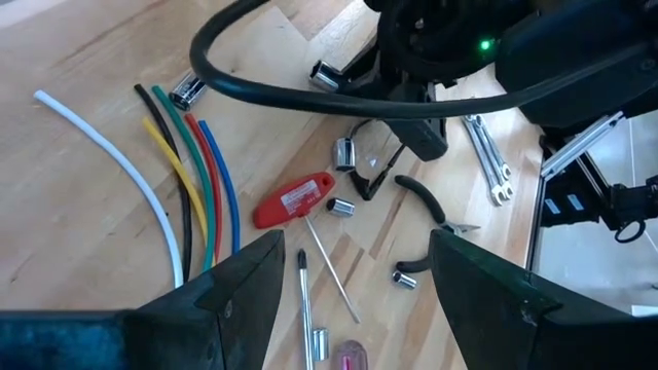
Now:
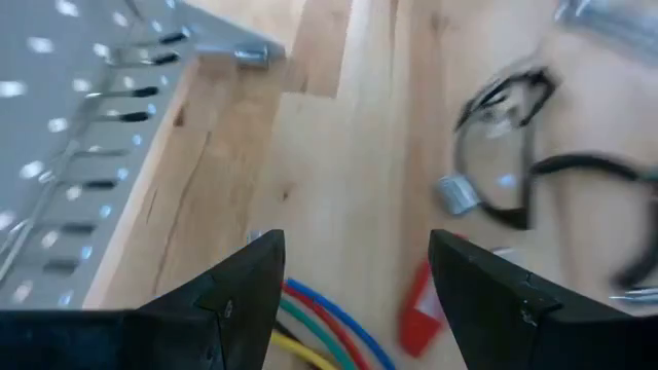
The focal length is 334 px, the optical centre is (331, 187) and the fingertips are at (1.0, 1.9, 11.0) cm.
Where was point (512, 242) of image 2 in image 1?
[355, 202]
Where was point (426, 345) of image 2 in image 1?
[271, 226]
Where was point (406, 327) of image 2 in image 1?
[263, 208]
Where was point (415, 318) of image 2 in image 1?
[274, 205]
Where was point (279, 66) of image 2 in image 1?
out of view
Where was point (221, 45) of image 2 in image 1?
out of view
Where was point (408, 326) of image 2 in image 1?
[265, 208]
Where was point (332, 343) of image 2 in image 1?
[205, 180]
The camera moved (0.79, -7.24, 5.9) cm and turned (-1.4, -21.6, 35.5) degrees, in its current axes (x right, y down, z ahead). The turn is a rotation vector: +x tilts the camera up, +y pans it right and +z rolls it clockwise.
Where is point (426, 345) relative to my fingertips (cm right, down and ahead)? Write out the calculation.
Same point in image 1: (271, 226)
Lens distortion: small
With the camera's turn undone = (271, 226) rotated by (1.4, 21.6, -35.5) degrees = (423, 208)
Parallax in y = 208 − 345 = -137 px
Pixels from centre = 208 − 187 = 21 px
Depth = (focal length × move down − pixels from centre × move ahead) / parallax = (334 × (-7.24) − 21 × 5.9) / (-137) = (-2418.16 − 123.9) / (-137) = -2542.06 / (-137) = 18.6 cm
Right of the camera = (x − centre x) × depth / focal length = (426 − 331) × 18.6 / 334 = 5.3 cm
Down from the camera = (y − centre y) × depth / focal length = (345 − 187) × 18.6 / 334 = 8.8 cm
Offset = (right, down, depth) − fingertips = (5.3, 8.8, 18.6) − (1.0, 1.9, 11.0) = (4.3, 6.9, 7.6) cm
Between the fingers? no
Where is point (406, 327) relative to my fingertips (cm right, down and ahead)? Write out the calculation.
Same point in image 1: (263, 208)
Lens distortion: small
With the camera's turn undone = (263, 208) rotated by (1.4, 21.6, -35.5) degrees = (405, 198)
Parallax in y = 198 − 327 = -129 px
Pixels from centre = 198 − 187 = 11 px
Depth = (focal length × move down − pixels from centre × move ahead) / parallax = (334 × (-7.24) − 11 × 5.9) / (-129) = (-2418.16 − 64.9) / (-129) = -2483.06 / (-129) = 19.2 cm
Right of the camera = (x − centre x) × depth / focal length = (406 − 331) × 19.2 / 334 = 4.3 cm
Down from the camera = (y − centre y) × depth / focal length = (327 − 187) × 19.2 / 334 = 8.0 cm
Offset = (right, down, depth) − fingertips = (4.3, 8.0, 19.2) − (1.0, 1.9, 11.0) = (3.3, 6.1, 8.2) cm
Between the fingers? no
